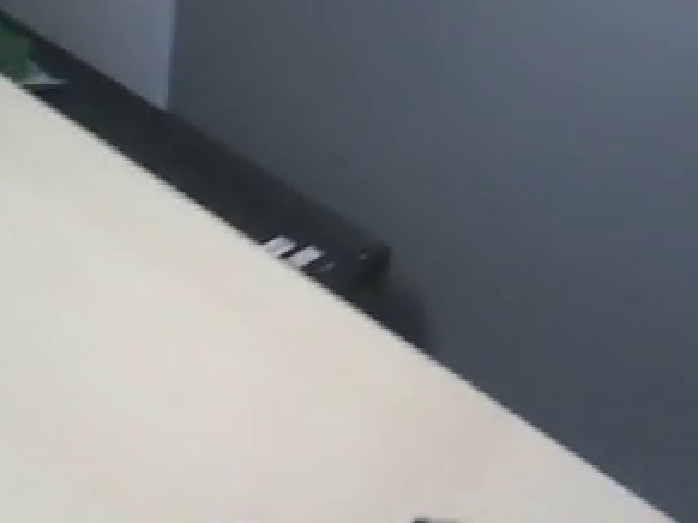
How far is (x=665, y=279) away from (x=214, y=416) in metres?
0.417

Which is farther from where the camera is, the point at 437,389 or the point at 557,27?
the point at 557,27

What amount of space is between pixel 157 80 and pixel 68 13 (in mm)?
143

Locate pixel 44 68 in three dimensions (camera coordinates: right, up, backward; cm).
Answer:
(-29.5, 18.7, -115.7)

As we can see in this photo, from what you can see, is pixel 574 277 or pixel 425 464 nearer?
pixel 425 464

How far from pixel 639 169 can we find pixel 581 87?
69mm

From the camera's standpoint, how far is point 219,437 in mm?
508

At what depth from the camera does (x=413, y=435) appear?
0.533 meters

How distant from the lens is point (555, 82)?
2.731 ft

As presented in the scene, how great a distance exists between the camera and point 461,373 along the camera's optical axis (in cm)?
100.0

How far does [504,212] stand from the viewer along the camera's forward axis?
0.905m

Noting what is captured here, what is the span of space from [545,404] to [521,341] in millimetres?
54

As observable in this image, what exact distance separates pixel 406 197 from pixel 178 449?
0.507 m

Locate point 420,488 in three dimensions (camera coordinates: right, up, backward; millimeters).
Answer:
(31, -98, -507)

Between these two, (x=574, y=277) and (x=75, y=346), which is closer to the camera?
(x=75, y=346)

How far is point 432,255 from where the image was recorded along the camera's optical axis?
0.975 m

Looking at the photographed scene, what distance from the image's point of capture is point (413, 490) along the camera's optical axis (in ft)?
1.655

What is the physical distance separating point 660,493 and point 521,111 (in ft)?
1.005

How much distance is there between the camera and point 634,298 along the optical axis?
0.847 m

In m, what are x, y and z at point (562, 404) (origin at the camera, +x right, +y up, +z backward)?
(0.169, -0.113, -0.931)

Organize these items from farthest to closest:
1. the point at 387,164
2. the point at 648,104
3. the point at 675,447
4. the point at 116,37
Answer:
the point at 116,37, the point at 387,164, the point at 675,447, the point at 648,104

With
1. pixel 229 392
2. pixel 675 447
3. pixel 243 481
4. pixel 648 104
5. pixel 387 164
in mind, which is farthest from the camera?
pixel 387 164

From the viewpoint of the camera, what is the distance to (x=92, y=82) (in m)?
1.151
